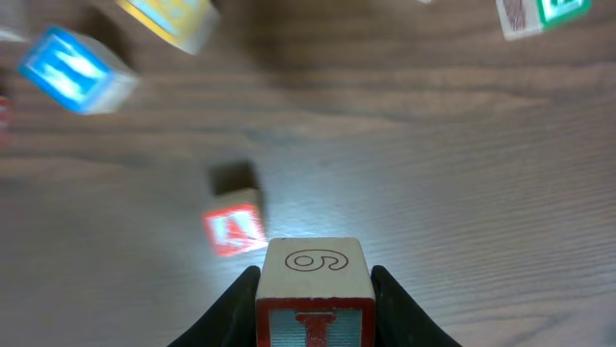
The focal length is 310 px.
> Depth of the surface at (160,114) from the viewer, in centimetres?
Roughly 19.2 cm from the viewpoint.
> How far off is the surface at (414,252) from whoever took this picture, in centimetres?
Around 23.2 cm.
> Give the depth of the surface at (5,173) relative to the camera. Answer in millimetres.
Around 191 mm.
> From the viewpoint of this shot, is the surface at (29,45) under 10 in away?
yep
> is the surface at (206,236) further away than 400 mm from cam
nope
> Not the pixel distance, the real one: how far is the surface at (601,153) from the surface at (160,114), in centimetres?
They're about 30.8 cm apart.
